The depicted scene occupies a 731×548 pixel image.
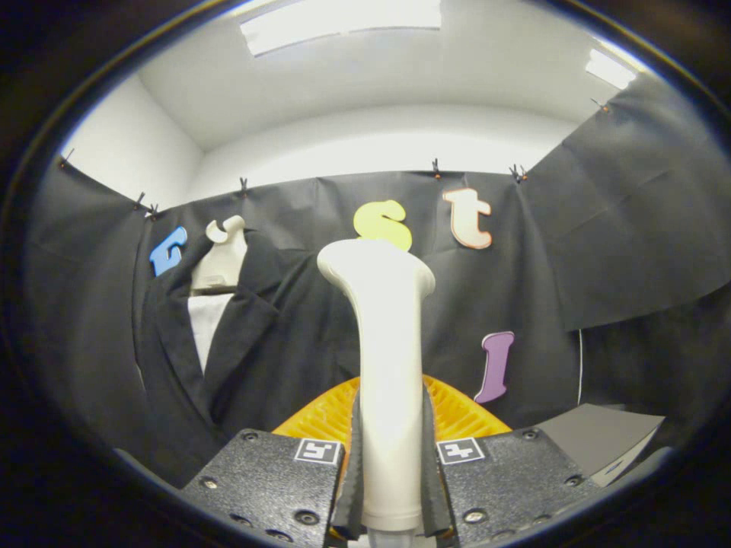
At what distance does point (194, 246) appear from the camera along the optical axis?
0.354m

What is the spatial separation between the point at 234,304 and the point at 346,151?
4.559 ft

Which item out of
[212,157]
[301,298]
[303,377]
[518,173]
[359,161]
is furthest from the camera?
[212,157]

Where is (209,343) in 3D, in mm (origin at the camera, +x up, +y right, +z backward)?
(-103, -213, -277)

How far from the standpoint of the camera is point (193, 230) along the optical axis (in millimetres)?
851

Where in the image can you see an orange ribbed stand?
(464, 415)

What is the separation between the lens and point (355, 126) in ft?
4.744

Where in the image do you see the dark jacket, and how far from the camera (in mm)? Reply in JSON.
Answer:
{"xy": [244, 358], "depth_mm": 257}

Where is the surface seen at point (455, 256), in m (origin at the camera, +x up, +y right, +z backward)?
(0.068, 0.298, -0.790)

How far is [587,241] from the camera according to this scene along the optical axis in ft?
1.830

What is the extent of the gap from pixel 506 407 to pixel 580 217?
2.664ft

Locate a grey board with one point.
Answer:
(598, 438)

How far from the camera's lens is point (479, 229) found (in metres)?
0.821

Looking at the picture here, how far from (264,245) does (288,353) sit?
0.180 metres

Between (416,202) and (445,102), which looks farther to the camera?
(445,102)

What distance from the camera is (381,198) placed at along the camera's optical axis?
34.24 inches

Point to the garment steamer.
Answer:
[387, 358]

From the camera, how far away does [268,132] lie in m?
1.617

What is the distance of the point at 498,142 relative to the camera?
3.930ft

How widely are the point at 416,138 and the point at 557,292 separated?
1.261 m

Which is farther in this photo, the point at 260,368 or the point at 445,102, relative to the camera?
the point at 445,102
